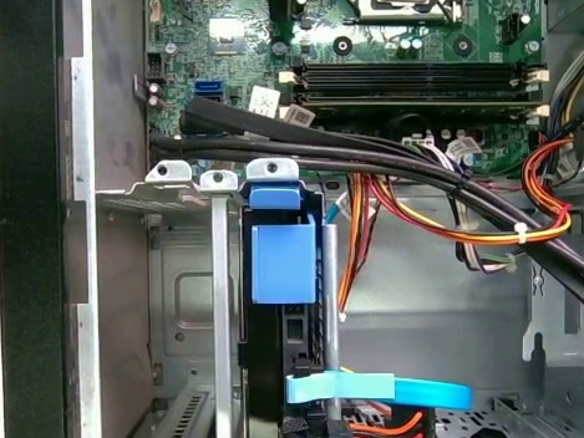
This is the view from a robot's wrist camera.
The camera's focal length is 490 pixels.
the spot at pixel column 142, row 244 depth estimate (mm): 301
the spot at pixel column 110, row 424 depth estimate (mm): 218
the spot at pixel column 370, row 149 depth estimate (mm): 246
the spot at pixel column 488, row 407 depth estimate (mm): 314
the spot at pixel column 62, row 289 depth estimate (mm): 146
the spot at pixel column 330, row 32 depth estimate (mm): 311
